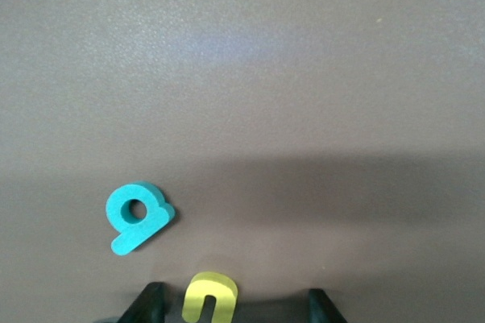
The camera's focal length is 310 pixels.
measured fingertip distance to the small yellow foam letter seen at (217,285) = 3 cm.
